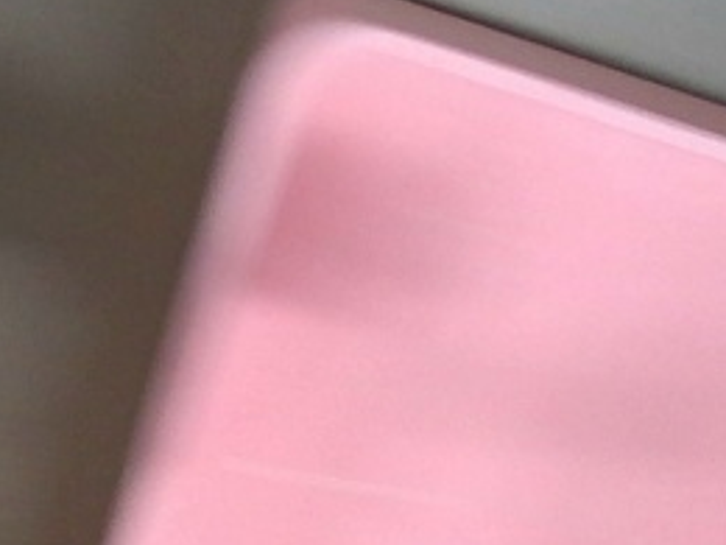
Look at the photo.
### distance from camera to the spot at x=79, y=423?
about 29.4 cm

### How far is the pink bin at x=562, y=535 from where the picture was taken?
about 32.9 cm

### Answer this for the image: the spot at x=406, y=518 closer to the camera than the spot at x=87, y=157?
no

